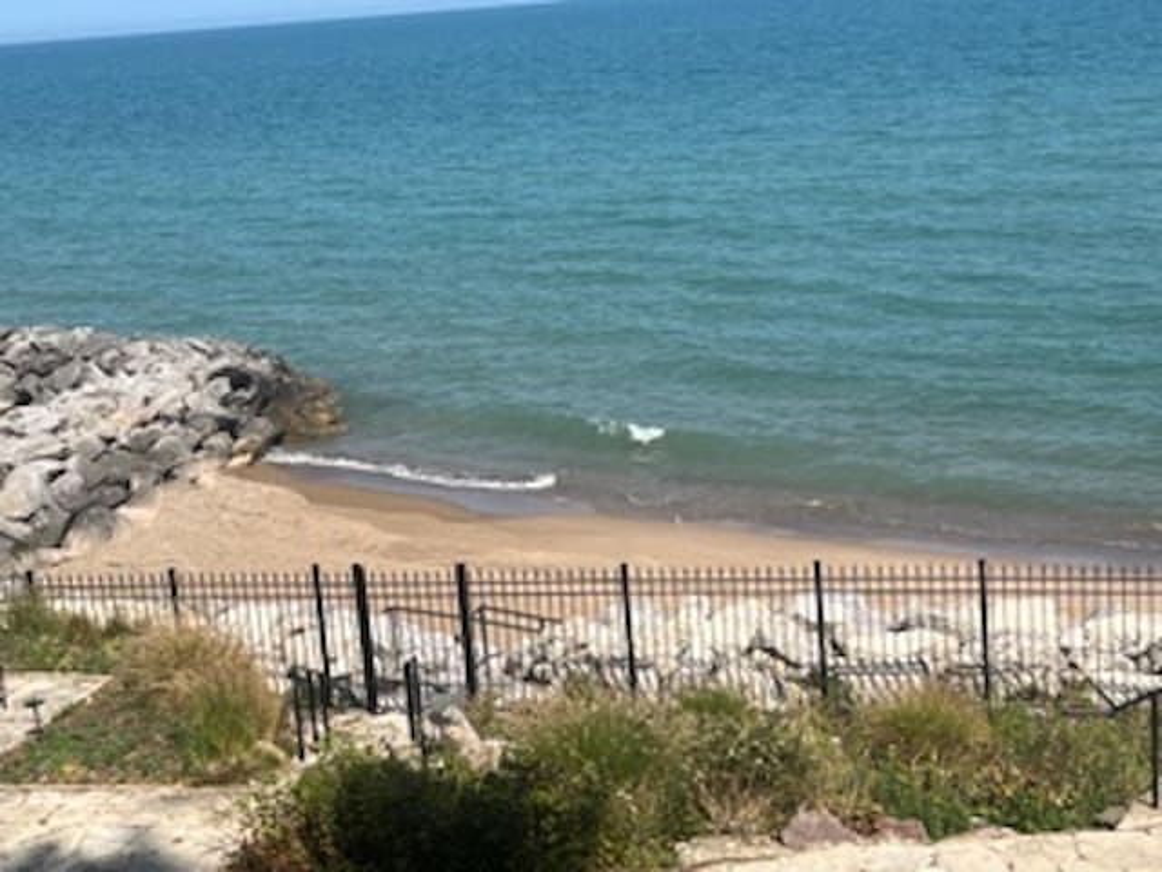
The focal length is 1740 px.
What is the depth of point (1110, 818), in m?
13.047
